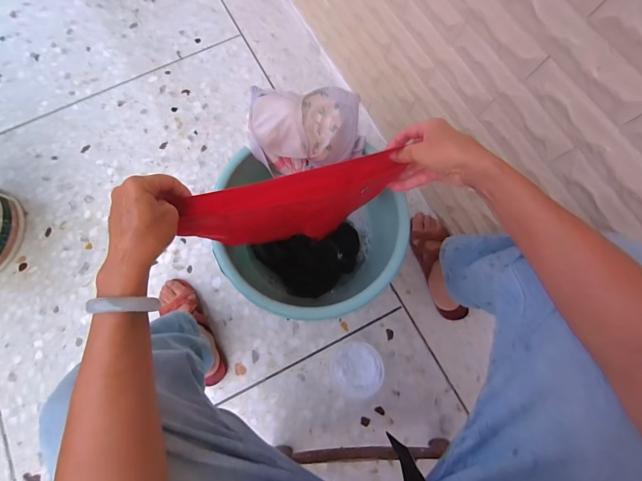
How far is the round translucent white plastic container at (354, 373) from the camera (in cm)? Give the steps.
Edges: (357, 340), (357, 399)
Actual size ≈ 13.0 cm
Size in the image = 399 − 340 = 59 px
Focal length ≈ 320 px
Distance = focal length × actual size ÷ size in the image = 320 × 13.0 ÷ 59 = 70.5 cm
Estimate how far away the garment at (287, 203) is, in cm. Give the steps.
Edges: (177, 224), (403, 171)
Actual size ≈ 34.4 cm
Size in the image = √((403 − 177)² + (224 − 171)²) = 232 px
Distance = focal length × actual size ÷ size in the image = 320 × 34.4 ÷ 232 = 47.4 cm
